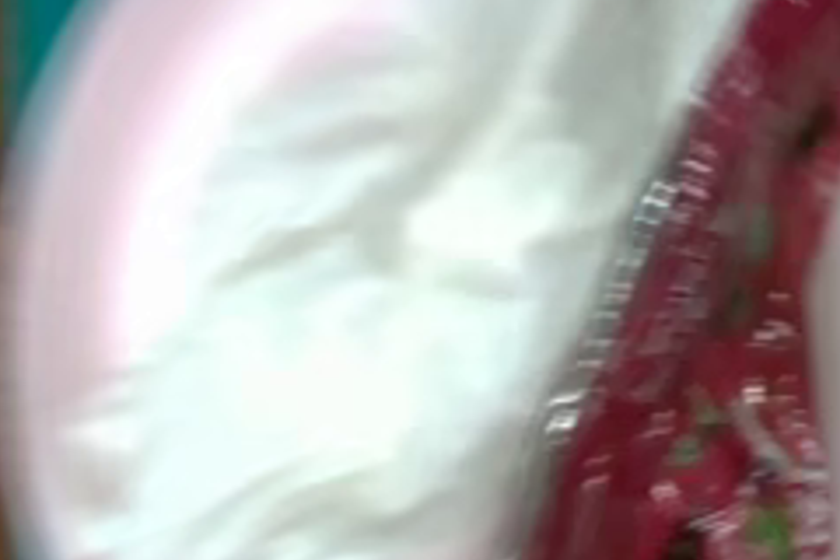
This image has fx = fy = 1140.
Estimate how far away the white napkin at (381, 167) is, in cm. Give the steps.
Actual span: about 6.7 cm
Edge pixels: (266, 87), (582, 307)
Apparent span = sqrt((582 - 266)^2 + (307 - 87)^2) = 385 px
Distance from the camera = focal length * actual span / apparent span = 1140 * 6.7 / 385 = 19.8 cm
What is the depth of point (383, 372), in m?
0.200
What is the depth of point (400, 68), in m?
0.191
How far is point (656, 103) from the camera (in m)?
0.179
